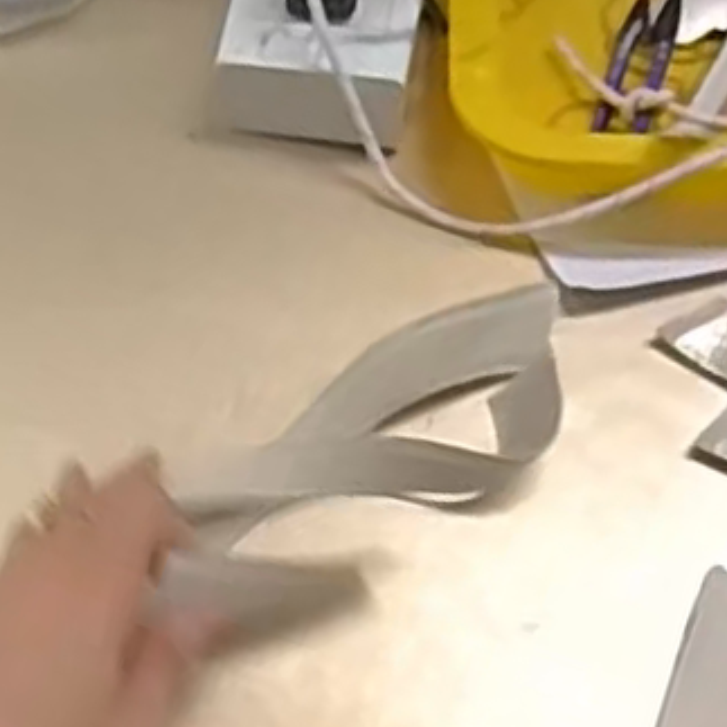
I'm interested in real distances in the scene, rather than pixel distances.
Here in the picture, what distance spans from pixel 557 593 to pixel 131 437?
148mm

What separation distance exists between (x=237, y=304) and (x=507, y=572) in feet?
0.439

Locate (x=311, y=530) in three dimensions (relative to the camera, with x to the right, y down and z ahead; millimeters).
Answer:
(-17, 54, 426)

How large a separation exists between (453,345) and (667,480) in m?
0.083

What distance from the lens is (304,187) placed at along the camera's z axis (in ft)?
1.646

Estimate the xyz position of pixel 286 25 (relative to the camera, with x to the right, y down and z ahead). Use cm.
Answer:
(-2.9, -12.3, 49.2)

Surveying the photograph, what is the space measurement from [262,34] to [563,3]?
5.23 inches

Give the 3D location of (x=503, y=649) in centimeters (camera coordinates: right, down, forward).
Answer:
(4.3, 8.9, 42.0)

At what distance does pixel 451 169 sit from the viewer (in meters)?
0.509

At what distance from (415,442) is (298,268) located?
0.082 meters

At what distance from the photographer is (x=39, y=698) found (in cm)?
31.7

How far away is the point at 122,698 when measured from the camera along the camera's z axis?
0.337m

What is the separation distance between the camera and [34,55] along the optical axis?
0.520 m

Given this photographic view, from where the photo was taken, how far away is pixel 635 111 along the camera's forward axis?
0.509 m

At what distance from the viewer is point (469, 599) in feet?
1.398

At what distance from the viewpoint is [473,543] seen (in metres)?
0.435

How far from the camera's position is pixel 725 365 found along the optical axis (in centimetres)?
47.1

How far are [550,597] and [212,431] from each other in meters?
0.122
